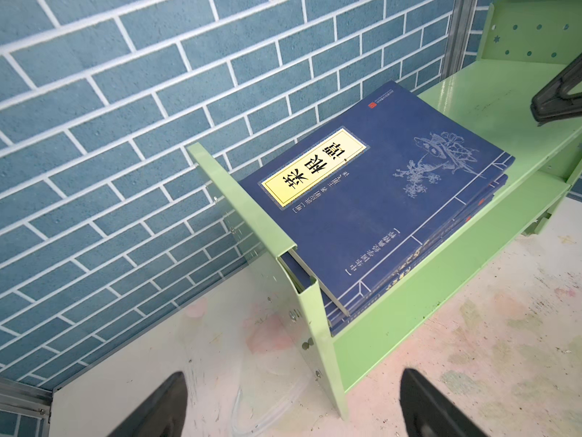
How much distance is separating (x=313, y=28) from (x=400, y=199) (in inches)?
16.08

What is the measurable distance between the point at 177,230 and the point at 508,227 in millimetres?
577

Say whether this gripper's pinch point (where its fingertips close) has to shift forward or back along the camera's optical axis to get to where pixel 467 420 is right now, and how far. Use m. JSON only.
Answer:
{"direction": "back", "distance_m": 0.027}

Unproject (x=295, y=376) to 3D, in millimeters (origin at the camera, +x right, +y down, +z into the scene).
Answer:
(8, 256, 407)

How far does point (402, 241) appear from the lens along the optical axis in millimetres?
169

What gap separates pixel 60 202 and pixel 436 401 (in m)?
0.501

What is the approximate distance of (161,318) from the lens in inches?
21.89

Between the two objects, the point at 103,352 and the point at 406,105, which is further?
the point at 103,352

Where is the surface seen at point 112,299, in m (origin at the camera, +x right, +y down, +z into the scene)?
(-0.359, 0.153, 0.486)

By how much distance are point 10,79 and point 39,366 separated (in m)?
0.488

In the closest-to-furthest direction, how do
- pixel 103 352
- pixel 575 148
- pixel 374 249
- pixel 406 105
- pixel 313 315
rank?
pixel 313 315, pixel 374 249, pixel 406 105, pixel 575 148, pixel 103 352

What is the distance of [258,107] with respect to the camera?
46.9 centimetres

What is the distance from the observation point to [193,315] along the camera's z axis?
54.0cm

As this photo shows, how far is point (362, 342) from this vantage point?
0.305 m

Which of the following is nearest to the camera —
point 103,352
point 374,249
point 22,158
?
point 374,249

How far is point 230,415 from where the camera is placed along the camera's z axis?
15.22 inches

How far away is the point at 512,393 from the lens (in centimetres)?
33.1

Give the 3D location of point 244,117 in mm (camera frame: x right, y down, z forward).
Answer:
(-85, -171, 464)

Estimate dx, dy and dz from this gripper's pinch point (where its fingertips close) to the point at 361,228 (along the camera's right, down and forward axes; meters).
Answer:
(0.052, -0.051, 0.090)

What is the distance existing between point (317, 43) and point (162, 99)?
29.2cm

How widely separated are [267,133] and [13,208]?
1.319ft

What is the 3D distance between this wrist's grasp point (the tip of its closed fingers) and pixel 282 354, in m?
0.390

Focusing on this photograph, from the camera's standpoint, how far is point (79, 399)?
46.3cm

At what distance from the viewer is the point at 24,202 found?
35.3 centimetres

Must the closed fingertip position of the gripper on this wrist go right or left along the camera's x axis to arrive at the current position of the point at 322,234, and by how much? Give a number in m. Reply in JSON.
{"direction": "right", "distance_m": 0.024}

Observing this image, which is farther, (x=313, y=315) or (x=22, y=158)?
(x=22, y=158)

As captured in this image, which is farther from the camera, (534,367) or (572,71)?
(534,367)
